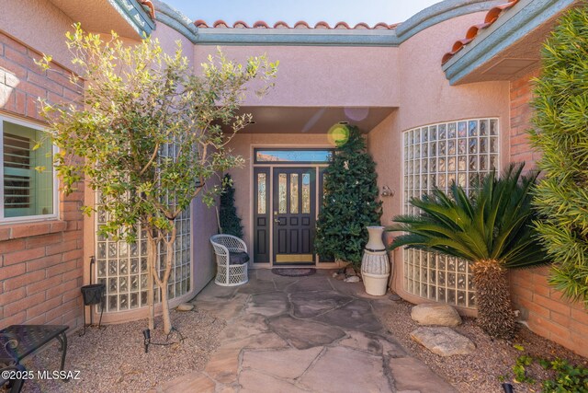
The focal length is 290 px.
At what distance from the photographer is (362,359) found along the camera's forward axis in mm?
2812

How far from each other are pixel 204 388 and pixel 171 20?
14.4 feet

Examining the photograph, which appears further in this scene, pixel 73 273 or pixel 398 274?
pixel 398 274

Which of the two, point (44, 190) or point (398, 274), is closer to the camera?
point (44, 190)

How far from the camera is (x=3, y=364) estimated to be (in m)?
2.02

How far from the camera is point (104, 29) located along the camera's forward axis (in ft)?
11.2

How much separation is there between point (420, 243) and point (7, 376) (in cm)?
370

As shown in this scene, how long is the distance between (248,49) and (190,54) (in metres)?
0.90

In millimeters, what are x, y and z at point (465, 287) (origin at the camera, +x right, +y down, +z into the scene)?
(2239, 1189, 3793)

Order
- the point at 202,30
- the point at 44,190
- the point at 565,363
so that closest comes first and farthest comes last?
the point at 565,363, the point at 44,190, the point at 202,30

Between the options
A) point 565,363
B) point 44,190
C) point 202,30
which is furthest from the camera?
point 202,30

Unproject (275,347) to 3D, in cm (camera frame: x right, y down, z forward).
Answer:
(-20, 156, 301)

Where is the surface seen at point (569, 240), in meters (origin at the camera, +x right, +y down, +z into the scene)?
(1.82, 0.29, 1.92)

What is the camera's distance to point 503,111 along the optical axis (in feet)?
12.1

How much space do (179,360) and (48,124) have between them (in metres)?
2.71

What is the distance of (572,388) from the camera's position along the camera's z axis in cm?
224

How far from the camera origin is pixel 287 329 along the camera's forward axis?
3.42 meters

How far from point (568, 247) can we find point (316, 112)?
379cm

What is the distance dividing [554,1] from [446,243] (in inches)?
88.4

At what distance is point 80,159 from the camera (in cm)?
340

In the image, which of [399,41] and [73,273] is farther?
[399,41]

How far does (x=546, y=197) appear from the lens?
2002mm

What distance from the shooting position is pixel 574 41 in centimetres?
187
